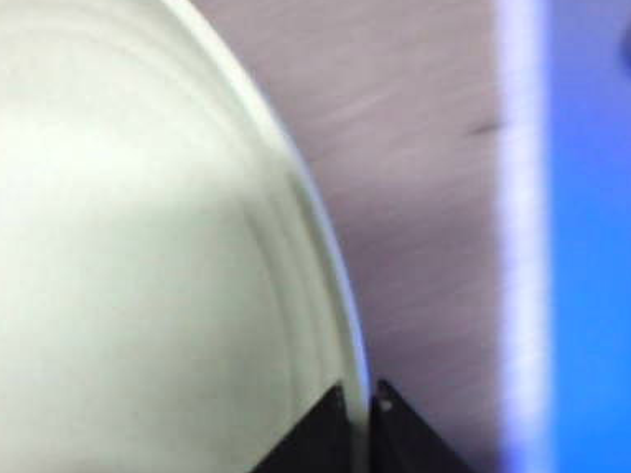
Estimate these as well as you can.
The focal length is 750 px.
Which is the closer of the two, the spot at pixel (467, 233) or the spot at pixel (74, 32)? Answer in a sentence.
=> Of the spot at pixel (467, 233) and the spot at pixel (74, 32), the lower depth value goes to the spot at pixel (74, 32).
What depth does the camera see the spot at pixel (2, 172) at? No need to be exact. Answer in a sentence.
=> By my estimate, the spot at pixel (2, 172) is 185 mm from the camera.
Now determine: the spot at pixel (188, 129) or the spot at pixel (368, 432), which is farther from the camera? Answer in a sentence.
=> Seen from the camera, of the spot at pixel (188, 129) and the spot at pixel (368, 432) the further one is the spot at pixel (188, 129).
How far does the spot at pixel (60, 74) lie from the point of view of this shot? No need to be exact. Answer in a sentence.
=> In camera coordinates, the spot at pixel (60, 74) has a depth of 172 mm.
How far into the scene is the spot at pixel (32, 56), counting from the camera? No need to be exact. Answer in a sentence.
=> Seen from the camera, the spot at pixel (32, 56) lies at a depth of 174 mm.
